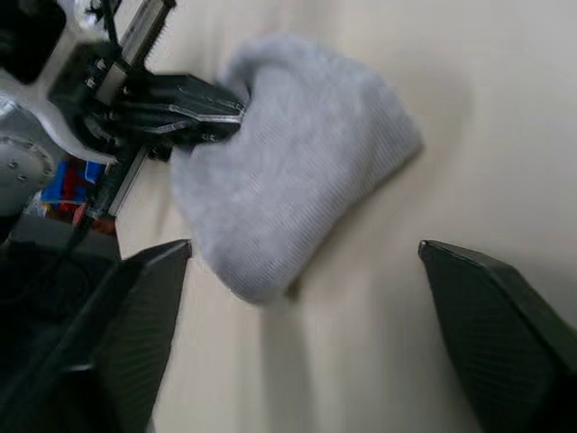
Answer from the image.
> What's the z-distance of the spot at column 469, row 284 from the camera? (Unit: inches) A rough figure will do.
3 inches.
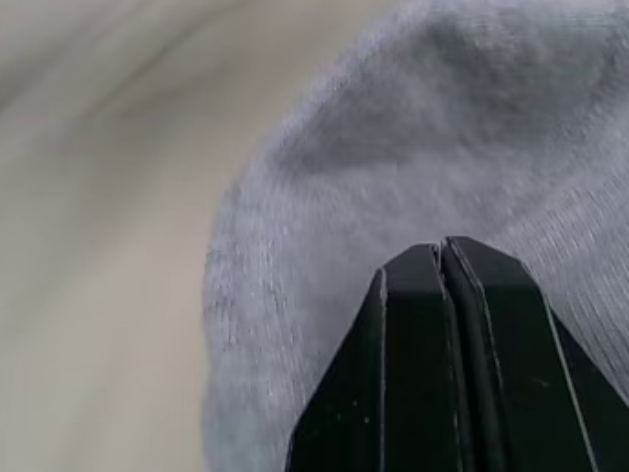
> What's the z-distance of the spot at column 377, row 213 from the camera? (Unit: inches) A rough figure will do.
4 inches.
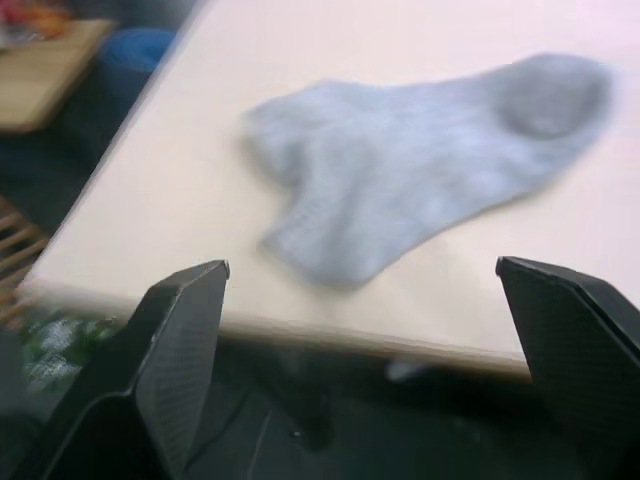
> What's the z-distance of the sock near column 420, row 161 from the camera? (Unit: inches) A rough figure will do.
8 inches.
